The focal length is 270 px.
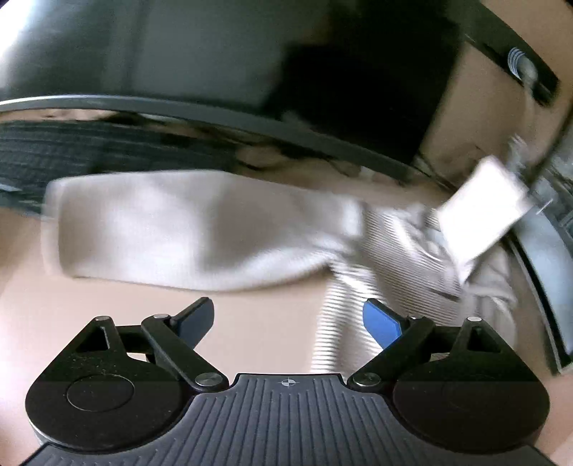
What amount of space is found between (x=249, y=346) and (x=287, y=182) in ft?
0.72

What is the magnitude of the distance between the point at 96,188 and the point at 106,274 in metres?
0.07

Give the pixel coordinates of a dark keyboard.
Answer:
(53, 153)

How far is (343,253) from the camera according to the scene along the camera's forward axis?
10.31 inches

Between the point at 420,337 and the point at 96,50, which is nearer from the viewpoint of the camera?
the point at 420,337

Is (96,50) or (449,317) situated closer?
(96,50)

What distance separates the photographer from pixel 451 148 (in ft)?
1.38

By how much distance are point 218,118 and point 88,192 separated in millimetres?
134

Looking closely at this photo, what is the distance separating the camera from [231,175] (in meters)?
0.23

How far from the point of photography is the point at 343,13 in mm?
158

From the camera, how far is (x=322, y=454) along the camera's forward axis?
3.7 cm

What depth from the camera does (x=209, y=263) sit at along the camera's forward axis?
0.20 metres

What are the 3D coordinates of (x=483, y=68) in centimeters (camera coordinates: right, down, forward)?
(34.5, -29.8, 30.5)

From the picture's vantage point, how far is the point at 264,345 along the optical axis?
0.630 feet

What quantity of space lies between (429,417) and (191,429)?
50 millimetres

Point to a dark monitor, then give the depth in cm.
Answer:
[214,53], 18.3 cm

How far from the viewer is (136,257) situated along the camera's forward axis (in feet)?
0.59

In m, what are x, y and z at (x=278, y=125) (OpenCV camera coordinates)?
(-0.009, -0.100, 0.226)

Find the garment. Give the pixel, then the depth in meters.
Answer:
[186, 233], 0.191 meters

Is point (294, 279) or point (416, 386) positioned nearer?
point (416, 386)
